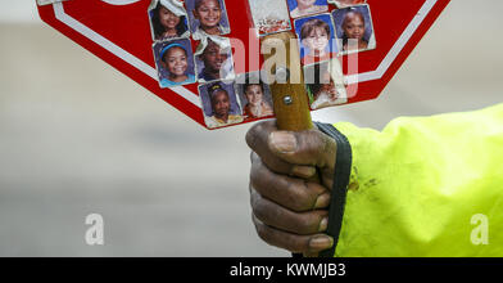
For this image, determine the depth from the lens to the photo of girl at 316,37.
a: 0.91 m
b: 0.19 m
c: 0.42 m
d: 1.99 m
a
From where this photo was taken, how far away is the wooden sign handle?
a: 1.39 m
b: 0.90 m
b
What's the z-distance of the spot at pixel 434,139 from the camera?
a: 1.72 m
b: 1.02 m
b
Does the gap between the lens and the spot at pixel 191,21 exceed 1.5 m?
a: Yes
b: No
b
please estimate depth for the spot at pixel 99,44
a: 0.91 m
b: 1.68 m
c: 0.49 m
a
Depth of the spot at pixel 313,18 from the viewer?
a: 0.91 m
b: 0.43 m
a
